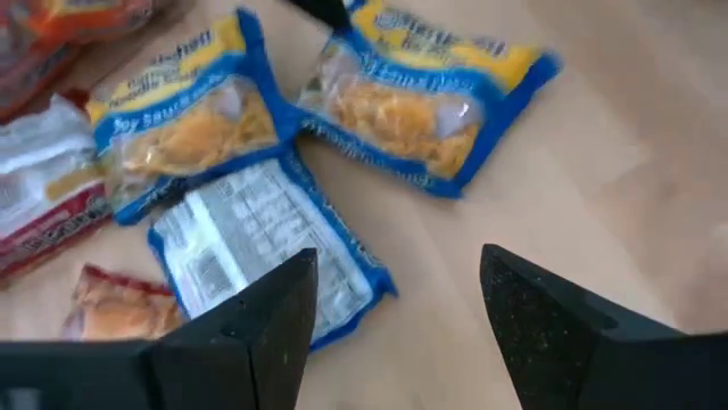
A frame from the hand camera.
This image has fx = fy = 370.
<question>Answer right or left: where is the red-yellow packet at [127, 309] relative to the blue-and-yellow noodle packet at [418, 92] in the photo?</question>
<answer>left</answer>
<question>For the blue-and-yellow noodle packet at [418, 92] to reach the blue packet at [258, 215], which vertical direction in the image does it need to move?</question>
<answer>down</answer>
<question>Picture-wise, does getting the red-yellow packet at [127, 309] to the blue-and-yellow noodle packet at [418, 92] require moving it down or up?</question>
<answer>up</answer>
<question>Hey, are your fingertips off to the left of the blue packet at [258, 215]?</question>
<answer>no</answer>
